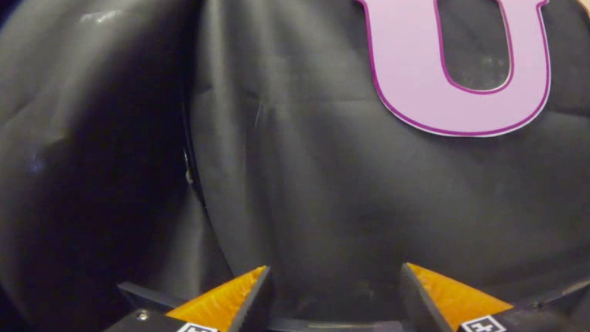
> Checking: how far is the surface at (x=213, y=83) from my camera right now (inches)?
12.9 in
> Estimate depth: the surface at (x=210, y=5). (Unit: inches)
11.8 in
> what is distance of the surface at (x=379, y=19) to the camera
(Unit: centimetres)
28.5 cm
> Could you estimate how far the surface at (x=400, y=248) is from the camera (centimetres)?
34.2 cm
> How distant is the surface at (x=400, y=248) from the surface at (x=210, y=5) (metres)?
0.520 m
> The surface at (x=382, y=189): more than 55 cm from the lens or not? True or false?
false
